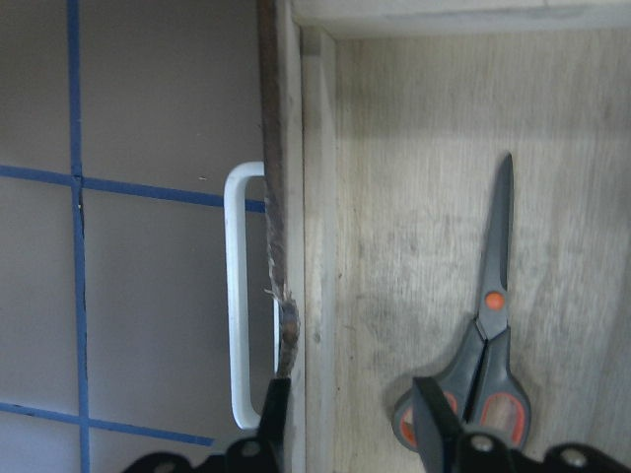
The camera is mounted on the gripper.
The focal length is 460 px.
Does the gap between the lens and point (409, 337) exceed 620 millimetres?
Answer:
no
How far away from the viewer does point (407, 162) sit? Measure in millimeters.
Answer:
258
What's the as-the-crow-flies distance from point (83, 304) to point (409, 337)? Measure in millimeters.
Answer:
311
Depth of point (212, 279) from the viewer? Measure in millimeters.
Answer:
407
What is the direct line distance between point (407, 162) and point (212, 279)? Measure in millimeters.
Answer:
222
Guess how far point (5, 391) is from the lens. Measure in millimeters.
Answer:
458
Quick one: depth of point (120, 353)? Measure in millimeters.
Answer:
435
